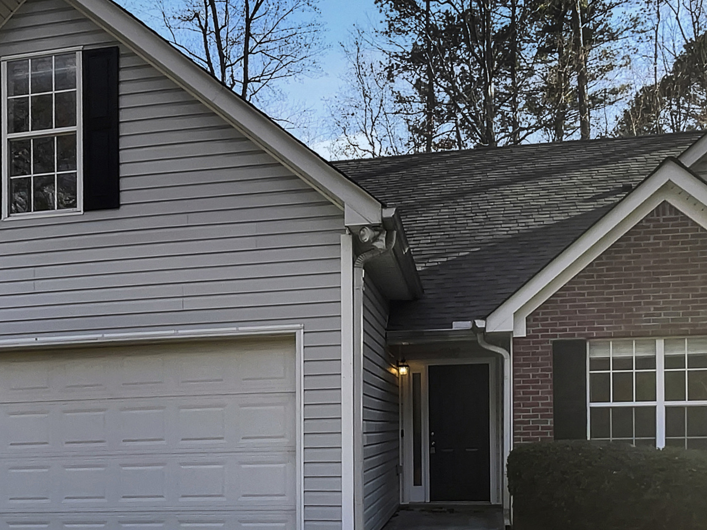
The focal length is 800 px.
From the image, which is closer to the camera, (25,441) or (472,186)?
(25,441)

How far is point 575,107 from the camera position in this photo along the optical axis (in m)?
23.3

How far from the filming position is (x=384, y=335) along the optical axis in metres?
10.9

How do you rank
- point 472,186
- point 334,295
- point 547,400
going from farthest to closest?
1. point 472,186
2. point 547,400
3. point 334,295

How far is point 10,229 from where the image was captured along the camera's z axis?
29.3 ft

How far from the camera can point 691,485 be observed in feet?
26.3

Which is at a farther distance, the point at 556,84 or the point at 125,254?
the point at 556,84

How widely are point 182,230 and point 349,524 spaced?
138 inches

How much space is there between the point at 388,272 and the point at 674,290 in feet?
11.1

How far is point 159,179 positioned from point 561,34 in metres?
17.8

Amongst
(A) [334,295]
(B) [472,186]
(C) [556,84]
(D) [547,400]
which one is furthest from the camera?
(C) [556,84]

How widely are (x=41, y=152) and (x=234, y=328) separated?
3069 mm

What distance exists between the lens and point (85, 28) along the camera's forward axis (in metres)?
9.03

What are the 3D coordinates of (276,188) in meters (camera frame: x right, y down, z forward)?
(-0.79, -0.75, 8.34)

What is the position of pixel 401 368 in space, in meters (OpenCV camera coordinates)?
(0.76, 1.67, 12.58)

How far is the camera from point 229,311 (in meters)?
8.28

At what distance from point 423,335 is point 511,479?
2834mm

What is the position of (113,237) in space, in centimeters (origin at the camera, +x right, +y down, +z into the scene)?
(-256, -27, 867)

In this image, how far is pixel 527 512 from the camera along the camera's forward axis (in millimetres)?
8587

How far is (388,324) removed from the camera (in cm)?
1137

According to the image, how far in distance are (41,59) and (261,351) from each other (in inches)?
163

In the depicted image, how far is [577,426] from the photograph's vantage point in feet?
30.9
